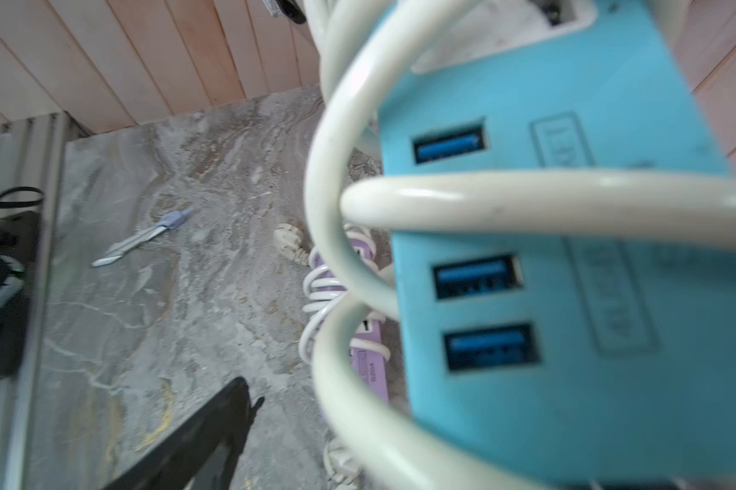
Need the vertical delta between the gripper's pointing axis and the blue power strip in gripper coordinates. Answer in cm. Up: 5.2 cm.
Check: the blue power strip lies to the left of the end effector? Nope.
